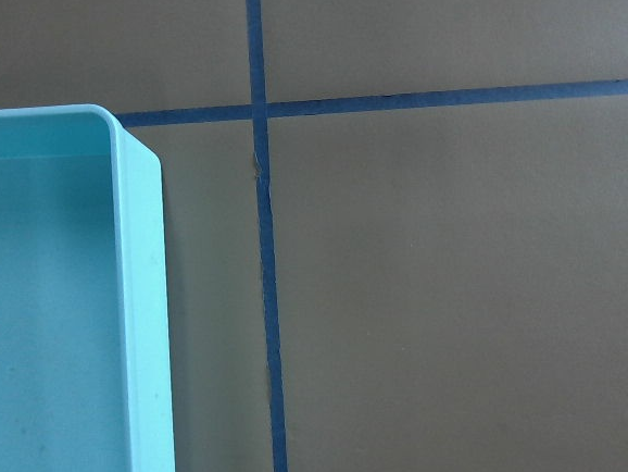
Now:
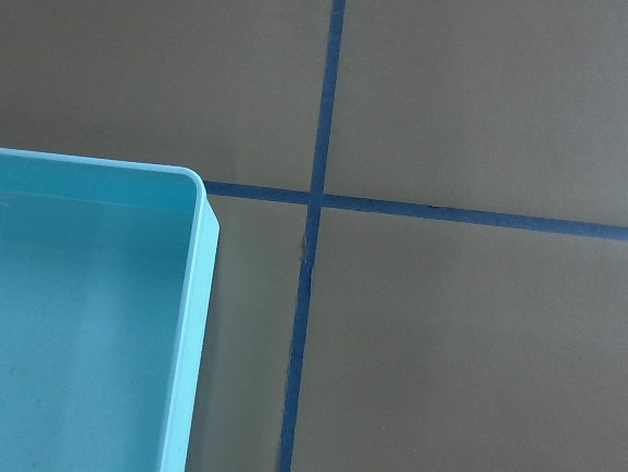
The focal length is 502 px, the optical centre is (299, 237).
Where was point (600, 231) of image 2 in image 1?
[569, 90]
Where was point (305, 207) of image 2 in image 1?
[250, 121]
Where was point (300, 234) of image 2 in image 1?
[249, 151]
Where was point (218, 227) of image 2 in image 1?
[158, 160]
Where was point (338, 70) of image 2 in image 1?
out of view
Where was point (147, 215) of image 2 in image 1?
[81, 160]
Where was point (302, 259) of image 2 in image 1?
[256, 178]
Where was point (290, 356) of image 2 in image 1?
[262, 280]
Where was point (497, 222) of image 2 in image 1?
[458, 100]
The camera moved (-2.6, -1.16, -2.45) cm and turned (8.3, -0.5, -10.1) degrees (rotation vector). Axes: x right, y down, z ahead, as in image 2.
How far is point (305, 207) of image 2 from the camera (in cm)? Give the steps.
In image 1: (250, 121)
Lens distortion: small
Corrected for the turn = (250, 121) rotated by (-8.3, 0.5, 10.1) degrees = (270, 189)
Parallax in x = 270 - 305 = -35 px
Pixels from centre = 270 - 299 = -29 px
Depth = (focal length * move right - pixels from centre * move ahead) / parallax = (502 * (-2.6) - (-29) * (-2.45)) / (-35) = (-1305.2 - 71.05) / (-35) = -1376.25 / (-35) = 39.3 cm
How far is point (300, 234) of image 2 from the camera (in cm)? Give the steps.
In image 1: (249, 151)
Lens distortion: small
Corrected for the turn = (249, 151) rotated by (-8.3, 0.5, 10.1) degrees = (263, 217)
Parallax in x = 263 - 300 = -37 px
Pixels from centre = 263 - 299 = -36 px
Depth = (focal length * move right - pixels from centre * move ahead) / parallax = (502 * (-2.6) - (-36) * (-2.45)) / (-37) = (-1305.2 - 88.2) / (-37) = -1393.4 / (-37) = 37.7 cm
